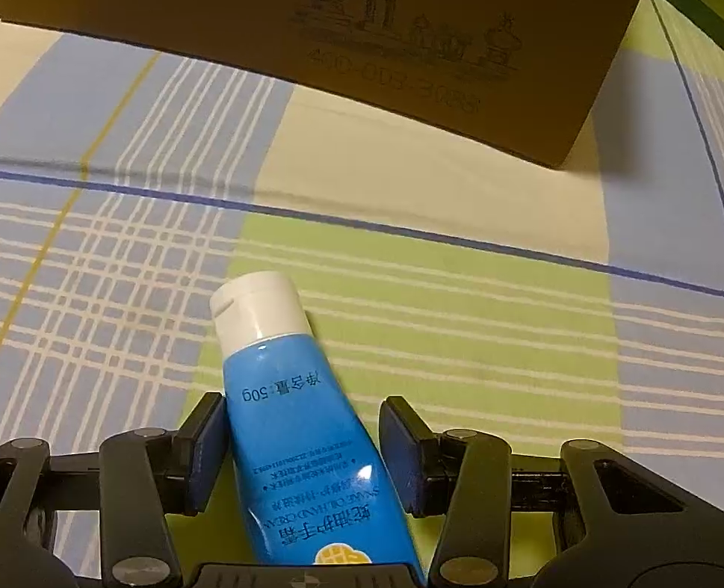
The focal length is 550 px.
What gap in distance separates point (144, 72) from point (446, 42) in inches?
5.82

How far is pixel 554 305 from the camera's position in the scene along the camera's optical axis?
202 mm

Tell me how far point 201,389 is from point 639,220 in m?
0.196

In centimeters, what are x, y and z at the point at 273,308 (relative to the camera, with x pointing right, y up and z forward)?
(-2.4, -0.4, 14.9)

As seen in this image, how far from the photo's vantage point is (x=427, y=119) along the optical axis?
0.786ft

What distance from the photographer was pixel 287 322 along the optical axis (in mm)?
147

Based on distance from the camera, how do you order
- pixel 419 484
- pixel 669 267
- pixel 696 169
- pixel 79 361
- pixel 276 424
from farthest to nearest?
pixel 696 169, pixel 669 267, pixel 79 361, pixel 276 424, pixel 419 484

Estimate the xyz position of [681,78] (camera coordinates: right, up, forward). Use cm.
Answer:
(20.7, 13.3, 29.5)

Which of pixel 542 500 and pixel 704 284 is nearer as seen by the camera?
pixel 542 500

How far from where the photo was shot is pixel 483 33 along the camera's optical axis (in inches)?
7.57

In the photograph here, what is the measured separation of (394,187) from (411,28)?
65 millimetres

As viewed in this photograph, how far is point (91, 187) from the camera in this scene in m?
0.210

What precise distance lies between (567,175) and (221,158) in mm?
152

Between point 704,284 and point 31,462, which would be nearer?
point 31,462

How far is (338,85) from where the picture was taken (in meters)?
0.241

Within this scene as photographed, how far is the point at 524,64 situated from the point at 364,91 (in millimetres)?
74

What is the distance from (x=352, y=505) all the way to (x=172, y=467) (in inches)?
1.72

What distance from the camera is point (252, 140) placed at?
229 mm

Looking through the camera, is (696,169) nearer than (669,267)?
No

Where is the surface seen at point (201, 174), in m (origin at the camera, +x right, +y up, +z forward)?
(-0.065, 0.049, 0.217)

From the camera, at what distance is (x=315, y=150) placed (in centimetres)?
22.9

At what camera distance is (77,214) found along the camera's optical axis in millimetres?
203

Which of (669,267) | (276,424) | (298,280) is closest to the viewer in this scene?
(276,424)
